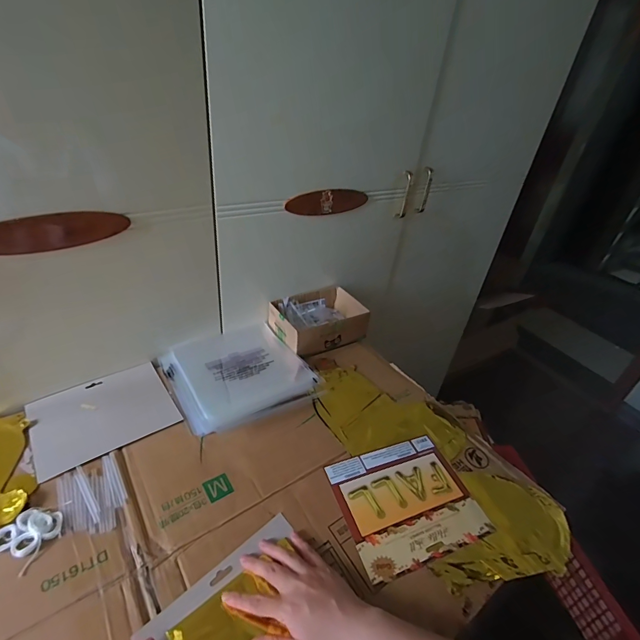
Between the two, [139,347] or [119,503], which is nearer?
[119,503]

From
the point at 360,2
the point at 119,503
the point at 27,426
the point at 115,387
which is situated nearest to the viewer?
the point at 119,503

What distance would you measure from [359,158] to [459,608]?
0.958m

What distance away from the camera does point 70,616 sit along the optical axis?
0.386 meters

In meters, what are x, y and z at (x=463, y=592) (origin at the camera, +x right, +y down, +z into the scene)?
(0.177, 0.335, 0.453)

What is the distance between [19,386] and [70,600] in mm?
356

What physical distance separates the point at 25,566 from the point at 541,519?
0.669 meters

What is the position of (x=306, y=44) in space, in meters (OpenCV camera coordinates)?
(-0.032, -0.657, 0.882)

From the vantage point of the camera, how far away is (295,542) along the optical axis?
1.516 ft

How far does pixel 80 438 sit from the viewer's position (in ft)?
1.809

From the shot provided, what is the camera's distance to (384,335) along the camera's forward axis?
4.692ft

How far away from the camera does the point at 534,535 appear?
20.39 inches

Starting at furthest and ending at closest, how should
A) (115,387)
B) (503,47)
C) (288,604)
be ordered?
(503,47) → (115,387) → (288,604)

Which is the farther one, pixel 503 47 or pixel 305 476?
pixel 503 47

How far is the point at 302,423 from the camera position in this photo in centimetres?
62.4

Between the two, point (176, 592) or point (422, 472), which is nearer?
point (176, 592)

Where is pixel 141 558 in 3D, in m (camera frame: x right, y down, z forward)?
(-0.211, 0.281, 0.435)

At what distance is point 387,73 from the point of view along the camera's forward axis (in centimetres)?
81.3

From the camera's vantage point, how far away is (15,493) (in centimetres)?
47.5

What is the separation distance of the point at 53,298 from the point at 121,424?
0.235m

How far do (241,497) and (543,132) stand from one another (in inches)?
45.69

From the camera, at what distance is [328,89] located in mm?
932

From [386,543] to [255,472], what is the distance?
0.202m
